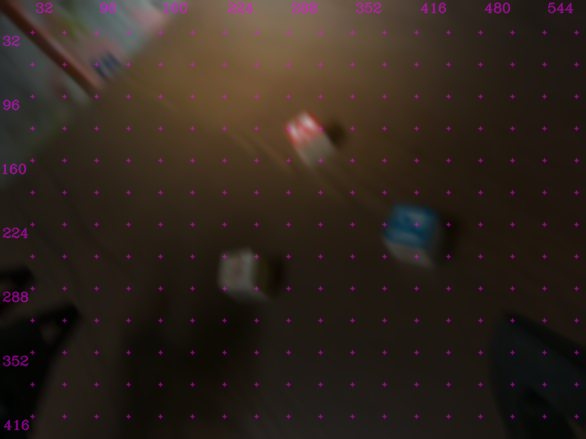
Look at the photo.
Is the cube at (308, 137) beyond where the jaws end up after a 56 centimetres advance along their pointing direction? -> no
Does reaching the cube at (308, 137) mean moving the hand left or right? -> right
